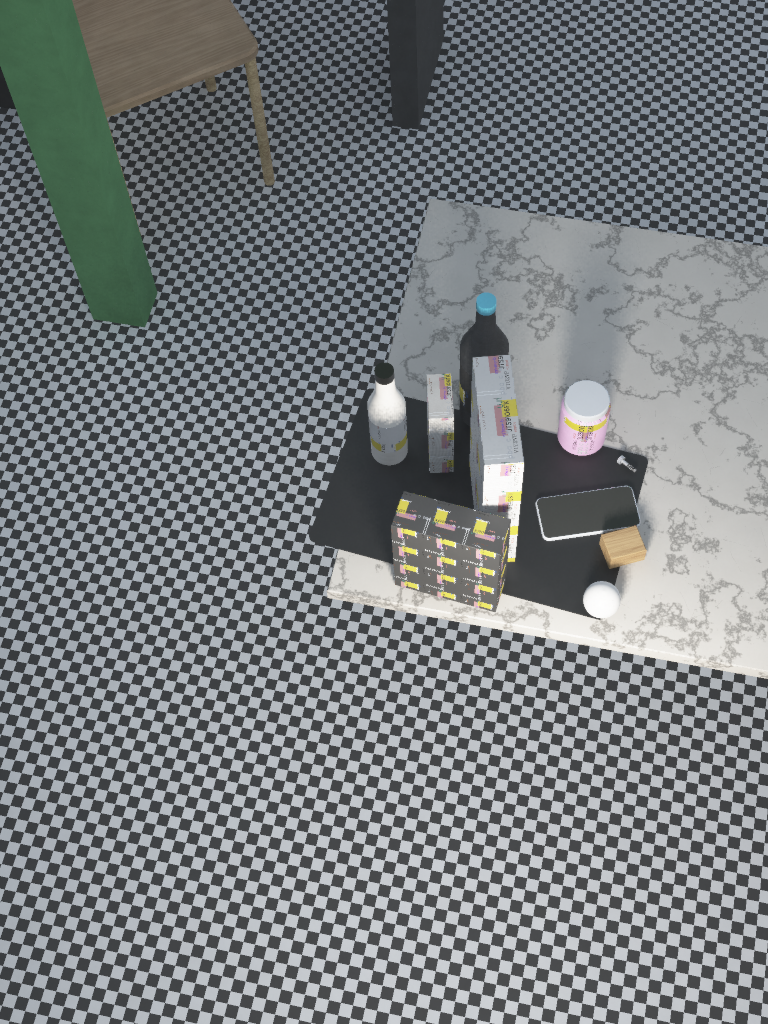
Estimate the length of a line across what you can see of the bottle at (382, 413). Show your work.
True size: about 5.8 cm
Edge pixels: (368, 414), (405, 412)
Size in pixels = sqrt((405 - 368)^2 + (414 - 412)^2) = 37 px
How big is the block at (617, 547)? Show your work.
True size: about 6.4 cm
Edge pixels: (603, 552), (642, 541)
Size in pixels = sqrt((642 - 603)^2 + (552 - 541)^2) = 41 px
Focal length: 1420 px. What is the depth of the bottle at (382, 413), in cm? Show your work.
Depth = focal length * true size / size in pixels = 1420 * 5.8 / 37 = 222.6 cm
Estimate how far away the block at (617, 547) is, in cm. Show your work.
Depth = focal length * true size / size in pixels = 1420 * 6.4 / 41 = 221.7 cm
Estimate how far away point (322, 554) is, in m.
3.19
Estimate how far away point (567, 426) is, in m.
2.26
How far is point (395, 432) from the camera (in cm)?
224.1
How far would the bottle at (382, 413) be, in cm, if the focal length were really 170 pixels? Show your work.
Depth = focal length * true size / size in pixels = 170 * 5.8 / 37 = 26.6 cm
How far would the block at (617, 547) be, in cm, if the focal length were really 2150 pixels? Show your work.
Depth = focal length * true size / size in pixels = 2150 * 6.4 / 41 = 335.6 cm
